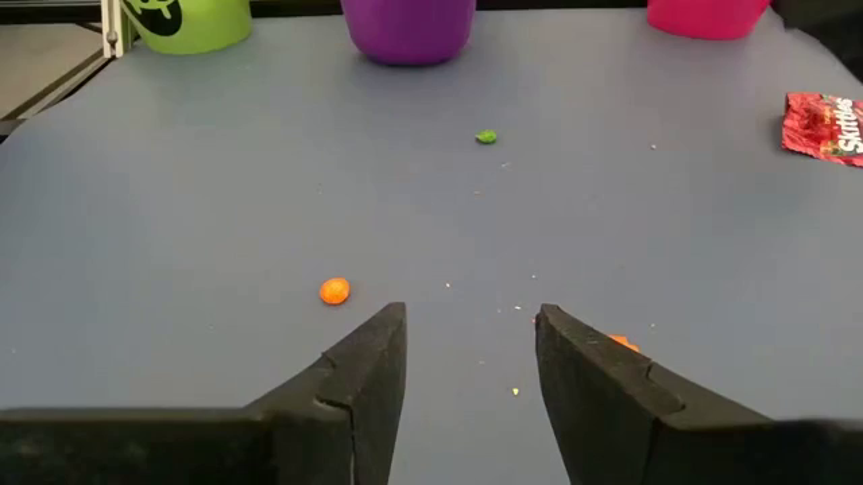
How far do I need to slide sideways to line up with the orange candy @ (337,287) (centimetres)?
=> left: 5.7
How far do I need to slide sideways to line up with the red candy packet (centimetres)?
=> right: 26.8
How far should the end effector advance along its axis to be level with the orange candy @ (337,287) (centimetres)? Digits only.
=> 9.6
How far must I push the gripper forward so the fingertips line up with the red candy packet (centimetres)? Digits only.
=> 22.6
